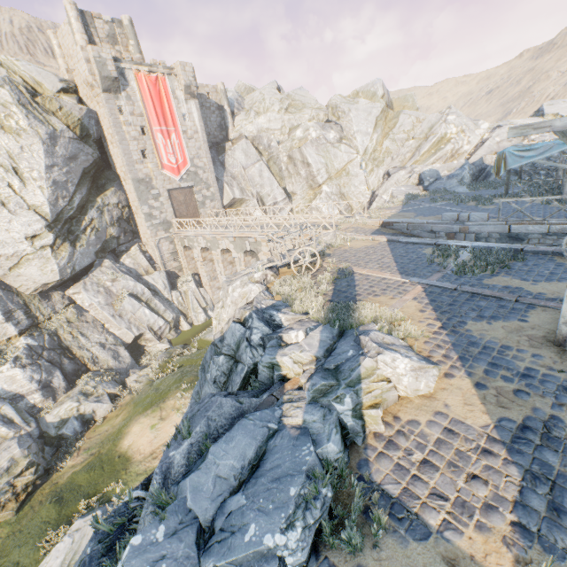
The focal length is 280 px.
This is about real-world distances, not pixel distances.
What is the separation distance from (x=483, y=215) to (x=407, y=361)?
12.5m

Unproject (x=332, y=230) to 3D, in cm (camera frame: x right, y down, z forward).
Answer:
(287, -307, 1653)

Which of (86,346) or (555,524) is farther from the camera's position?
(86,346)

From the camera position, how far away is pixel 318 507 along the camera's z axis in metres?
3.44

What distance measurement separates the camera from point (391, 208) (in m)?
22.1

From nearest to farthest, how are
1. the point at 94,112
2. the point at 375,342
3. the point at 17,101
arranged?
the point at 375,342 < the point at 17,101 < the point at 94,112

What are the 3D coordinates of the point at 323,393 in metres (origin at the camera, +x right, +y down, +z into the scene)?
(0.69, 1.88, 4.84)

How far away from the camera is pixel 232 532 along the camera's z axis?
329cm

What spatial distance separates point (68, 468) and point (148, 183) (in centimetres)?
2181

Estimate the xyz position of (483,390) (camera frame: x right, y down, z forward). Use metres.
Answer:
(3.47, 1.85, 4.93)

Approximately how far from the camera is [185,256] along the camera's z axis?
29.0 m

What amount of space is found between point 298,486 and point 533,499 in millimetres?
2796

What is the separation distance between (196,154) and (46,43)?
75022 millimetres

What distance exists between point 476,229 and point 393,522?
1476 centimetres

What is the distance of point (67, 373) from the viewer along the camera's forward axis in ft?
62.9

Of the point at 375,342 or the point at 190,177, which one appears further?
the point at 190,177

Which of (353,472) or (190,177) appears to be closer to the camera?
(353,472)

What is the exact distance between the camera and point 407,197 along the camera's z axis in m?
24.5

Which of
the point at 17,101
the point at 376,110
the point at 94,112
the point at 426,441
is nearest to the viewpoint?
the point at 426,441

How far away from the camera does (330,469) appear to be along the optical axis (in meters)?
3.65

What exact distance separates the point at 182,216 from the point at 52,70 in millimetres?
55579

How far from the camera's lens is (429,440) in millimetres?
4238

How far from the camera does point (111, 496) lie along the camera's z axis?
40.9 feet
